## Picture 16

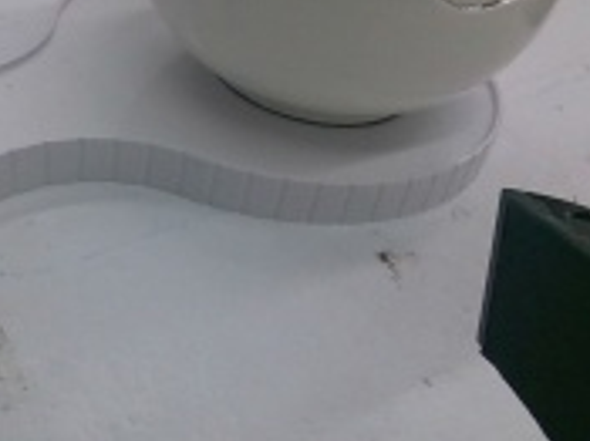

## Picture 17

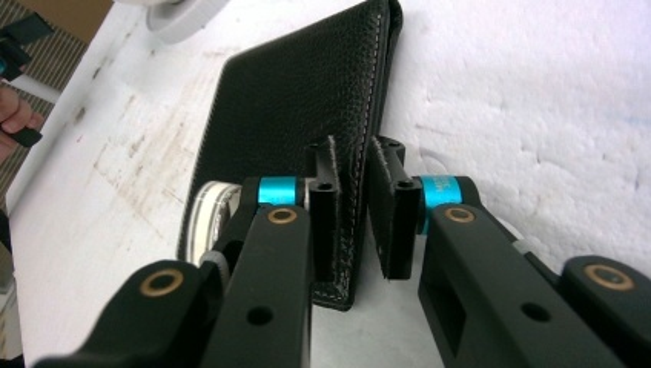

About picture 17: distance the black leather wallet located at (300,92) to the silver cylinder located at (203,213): 63 millimeters
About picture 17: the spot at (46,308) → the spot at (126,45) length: 296 millimeters
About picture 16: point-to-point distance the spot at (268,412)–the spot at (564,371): 88 millimeters
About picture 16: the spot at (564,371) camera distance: 95 millimeters
